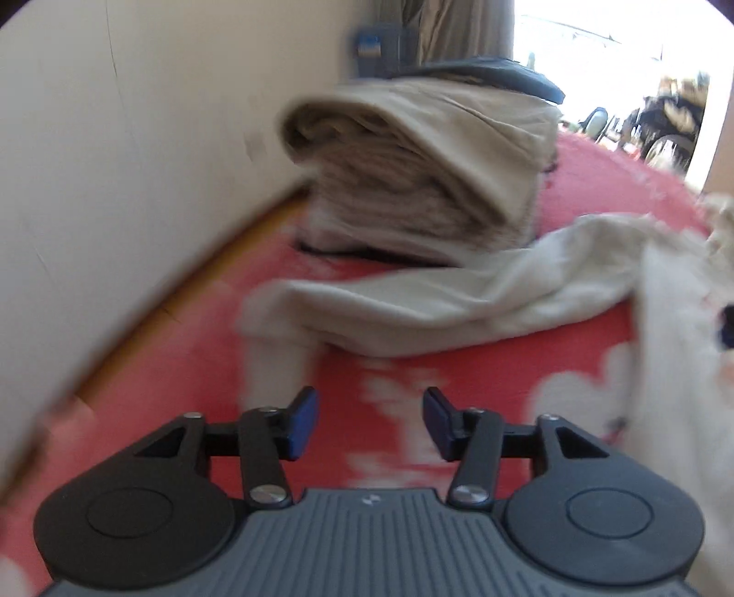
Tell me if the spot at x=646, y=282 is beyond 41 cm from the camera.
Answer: No
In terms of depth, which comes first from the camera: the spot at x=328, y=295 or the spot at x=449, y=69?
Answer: Of the spot at x=328, y=295 and the spot at x=449, y=69, nearest the camera position is the spot at x=328, y=295.
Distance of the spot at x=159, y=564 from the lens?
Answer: The distance from the camera to the spot at x=159, y=564 is 3.7 cm.
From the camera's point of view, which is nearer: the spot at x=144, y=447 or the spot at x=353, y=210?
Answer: In the comparison between the spot at x=144, y=447 and the spot at x=353, y=210, the closer to the camera is the spot at x=144, y=447.
